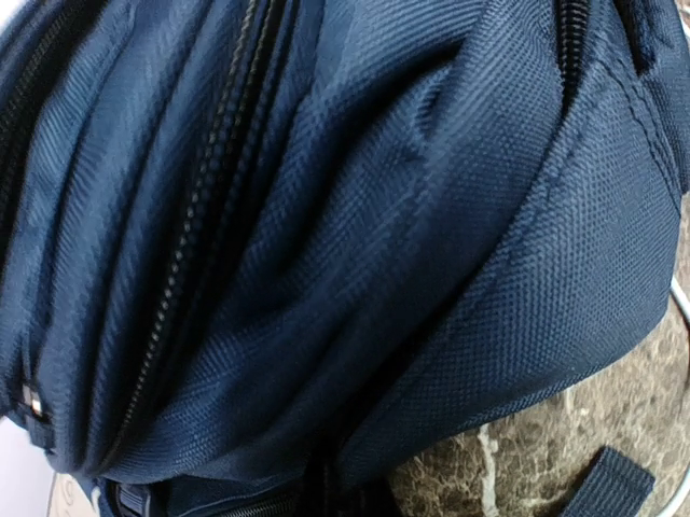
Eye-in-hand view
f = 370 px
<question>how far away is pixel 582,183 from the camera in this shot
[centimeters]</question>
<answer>Approx. 7.0 centimetres.</answer>
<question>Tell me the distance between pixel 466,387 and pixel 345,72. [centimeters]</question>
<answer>Approx. 7.7 centimetres.</answer>
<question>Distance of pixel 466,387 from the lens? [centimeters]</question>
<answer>Approx. 8.5 centimetres.</answer>
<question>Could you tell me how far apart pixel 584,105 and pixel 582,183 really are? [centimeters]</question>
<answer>Approx. 1.9 centimetres.</answer>
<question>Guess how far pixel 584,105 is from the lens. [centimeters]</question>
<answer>Approx. 6.6 centimetres.</answer>
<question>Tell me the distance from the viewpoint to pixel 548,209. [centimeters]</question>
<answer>Approx. 7.2 centimetres.</answer>
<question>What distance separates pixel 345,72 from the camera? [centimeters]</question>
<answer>Approx. 6.5 centimetres.</answer>
